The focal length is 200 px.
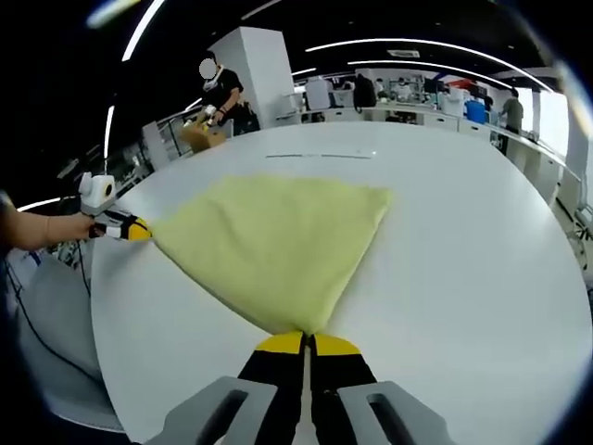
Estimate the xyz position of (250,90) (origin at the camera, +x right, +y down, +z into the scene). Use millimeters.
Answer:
(-748, -2100, 2065)

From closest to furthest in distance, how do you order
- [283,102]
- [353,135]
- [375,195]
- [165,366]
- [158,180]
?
[165,366], [375,195], [353,135], [158,180], [283,102]

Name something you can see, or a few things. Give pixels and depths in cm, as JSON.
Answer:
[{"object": "strip", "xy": [346, 157], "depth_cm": 40.4}, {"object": "person", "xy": [223, 92], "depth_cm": 113.8}]

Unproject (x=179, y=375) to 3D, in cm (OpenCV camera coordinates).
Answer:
(-10.0, 10.8, 10.6)

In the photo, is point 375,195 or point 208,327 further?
point 375,195

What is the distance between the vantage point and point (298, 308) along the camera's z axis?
0.452ft

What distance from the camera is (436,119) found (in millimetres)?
1397

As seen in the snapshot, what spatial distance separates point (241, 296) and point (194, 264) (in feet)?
0.294

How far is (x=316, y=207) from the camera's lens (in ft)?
0.792

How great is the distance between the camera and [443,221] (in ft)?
0.625

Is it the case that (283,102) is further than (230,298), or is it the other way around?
(283,102)

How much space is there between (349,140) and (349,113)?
5.840 ft

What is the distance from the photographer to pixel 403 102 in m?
3.776

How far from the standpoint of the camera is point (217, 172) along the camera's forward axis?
0.512 meters

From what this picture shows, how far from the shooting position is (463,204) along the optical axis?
0.677 ft

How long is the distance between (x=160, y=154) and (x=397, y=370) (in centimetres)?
676.5

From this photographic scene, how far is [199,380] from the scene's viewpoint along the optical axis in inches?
4.10

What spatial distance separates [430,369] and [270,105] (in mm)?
3082
